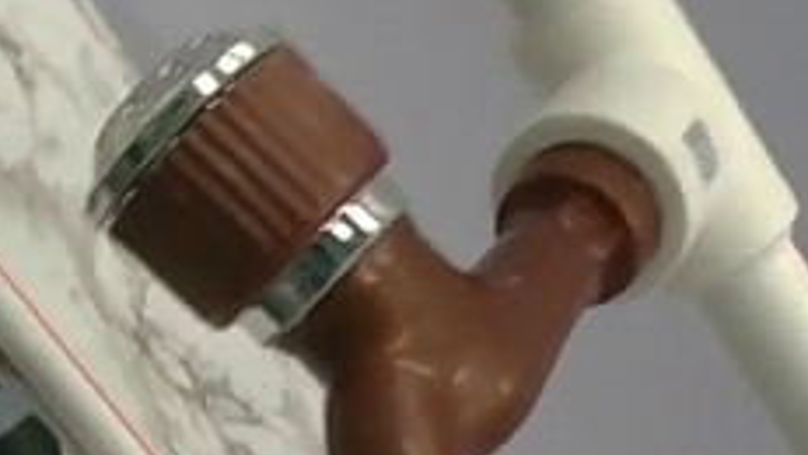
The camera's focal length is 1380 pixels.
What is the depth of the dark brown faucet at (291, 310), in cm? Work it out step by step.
Physical span ≈ 6.3 cm
Opposite edges: (120, 240), (528, 407)
Span in the image = √((528 - 120)² + (407 - 240)²) = 441 px
Distance = focal length × physical span / span in the image = 1380 × 6.3 / 441 = 19.7 cm
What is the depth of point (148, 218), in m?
0.183
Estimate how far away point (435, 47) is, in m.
0.727
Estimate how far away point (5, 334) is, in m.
0.621
